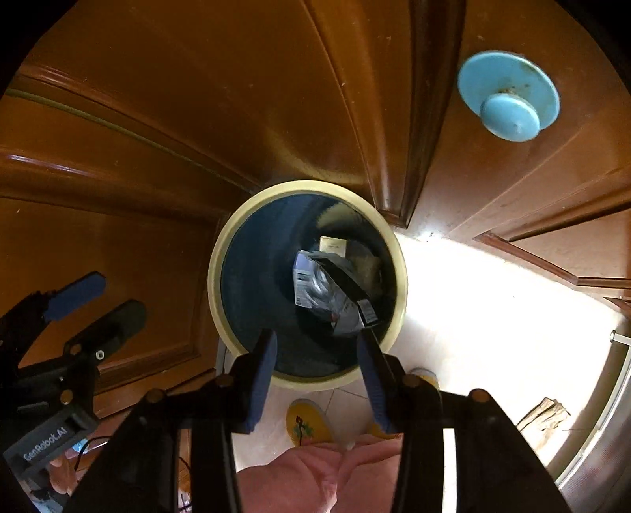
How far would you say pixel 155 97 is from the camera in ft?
0.376

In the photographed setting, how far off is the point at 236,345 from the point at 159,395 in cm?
23.1

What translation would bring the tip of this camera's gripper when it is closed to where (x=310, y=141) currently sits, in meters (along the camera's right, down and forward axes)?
(-0.006, -0.134, 0.035)

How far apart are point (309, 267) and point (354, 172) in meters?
0.263

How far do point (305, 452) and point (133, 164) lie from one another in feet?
1.927

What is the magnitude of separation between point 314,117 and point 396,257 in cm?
15.9

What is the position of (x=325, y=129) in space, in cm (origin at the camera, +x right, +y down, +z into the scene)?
(0.6, -9.1, 13.6)

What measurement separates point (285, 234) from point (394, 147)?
0.290m

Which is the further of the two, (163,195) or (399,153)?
(163,195)

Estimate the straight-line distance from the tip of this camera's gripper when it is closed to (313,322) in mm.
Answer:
341

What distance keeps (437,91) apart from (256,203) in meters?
0.239

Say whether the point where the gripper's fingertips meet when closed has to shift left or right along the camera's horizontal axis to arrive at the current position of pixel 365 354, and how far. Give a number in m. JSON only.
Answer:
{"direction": "right", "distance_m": 0.021}

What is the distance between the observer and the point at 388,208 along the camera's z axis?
0.287m

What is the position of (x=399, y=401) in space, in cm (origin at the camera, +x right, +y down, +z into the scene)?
(3.0, 4.8, 7.6)

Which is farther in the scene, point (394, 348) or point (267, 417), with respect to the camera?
point (267, 417)

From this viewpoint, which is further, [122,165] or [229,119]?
[122,165]

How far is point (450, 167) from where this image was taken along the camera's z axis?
113 mm

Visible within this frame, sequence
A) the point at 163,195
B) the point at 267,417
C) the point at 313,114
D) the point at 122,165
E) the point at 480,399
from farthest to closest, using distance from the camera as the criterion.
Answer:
the point at 267,417
the point at 163,195
the point at 122,165
the point at 313,114
the point at 480,399

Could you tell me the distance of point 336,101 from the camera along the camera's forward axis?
0.330ft

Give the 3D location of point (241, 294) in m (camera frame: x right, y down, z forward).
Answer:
(-0.111, 0.035, 0.347)

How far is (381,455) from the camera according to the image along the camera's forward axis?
343 mm

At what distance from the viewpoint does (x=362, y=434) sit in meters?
0.481

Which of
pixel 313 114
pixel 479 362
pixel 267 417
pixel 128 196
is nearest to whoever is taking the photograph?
pixel 313 114

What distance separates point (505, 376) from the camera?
384 millimetres

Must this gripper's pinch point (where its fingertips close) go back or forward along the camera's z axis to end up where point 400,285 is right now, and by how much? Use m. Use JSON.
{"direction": "forward", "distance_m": 0.107}

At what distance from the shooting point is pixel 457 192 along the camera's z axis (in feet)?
0.468

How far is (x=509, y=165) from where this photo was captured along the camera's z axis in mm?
79
